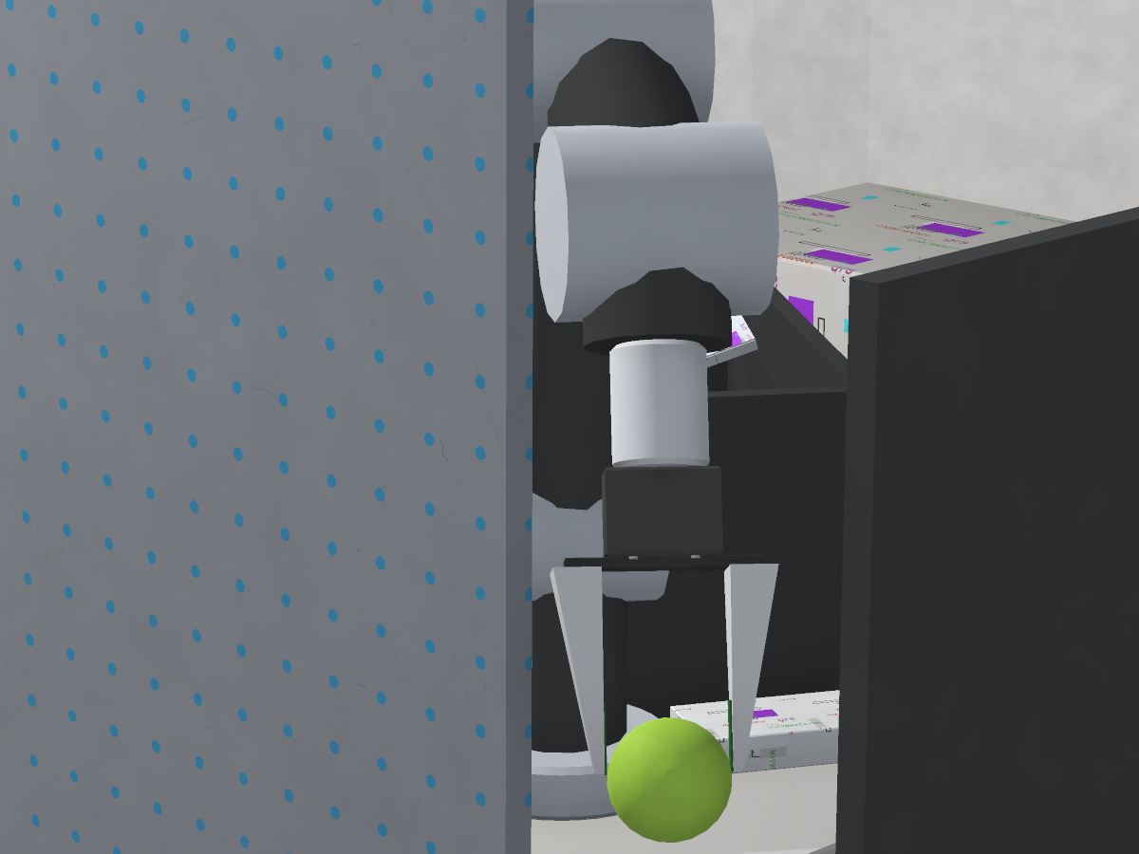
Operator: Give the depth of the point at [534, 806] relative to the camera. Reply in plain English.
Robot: It's about 2.44 m away.
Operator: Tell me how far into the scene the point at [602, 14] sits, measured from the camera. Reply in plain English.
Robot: Roughly 2.23 m from the viewpoint.
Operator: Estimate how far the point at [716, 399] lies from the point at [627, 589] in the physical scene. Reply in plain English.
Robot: Around 0.18 m, point to point.
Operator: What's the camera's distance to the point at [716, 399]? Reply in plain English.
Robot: Close to 2.58 m.
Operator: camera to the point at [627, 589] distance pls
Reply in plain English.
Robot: It's about 2.45 m away.
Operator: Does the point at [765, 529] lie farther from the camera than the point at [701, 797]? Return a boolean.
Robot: True
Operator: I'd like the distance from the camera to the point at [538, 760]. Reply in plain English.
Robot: Around 2.45 m.
